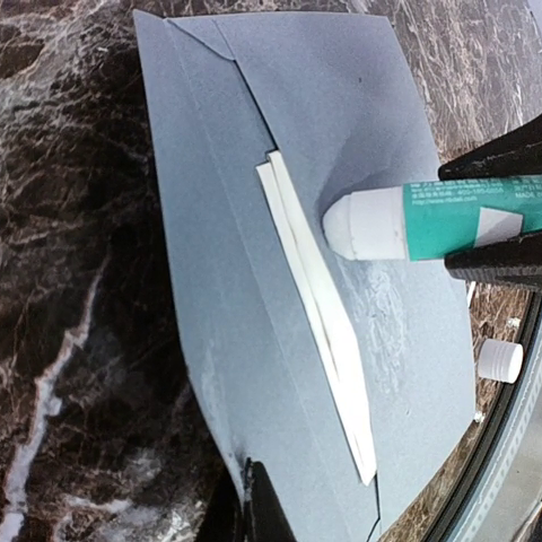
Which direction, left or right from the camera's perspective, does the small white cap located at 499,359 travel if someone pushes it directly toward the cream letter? Left.
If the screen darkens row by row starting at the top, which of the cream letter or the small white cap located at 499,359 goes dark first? The cream letter.
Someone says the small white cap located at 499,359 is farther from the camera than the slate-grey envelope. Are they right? Yes.
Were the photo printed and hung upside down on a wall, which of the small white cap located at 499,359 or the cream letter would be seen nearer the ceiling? The small white cap.
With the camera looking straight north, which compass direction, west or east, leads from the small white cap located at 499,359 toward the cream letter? West.
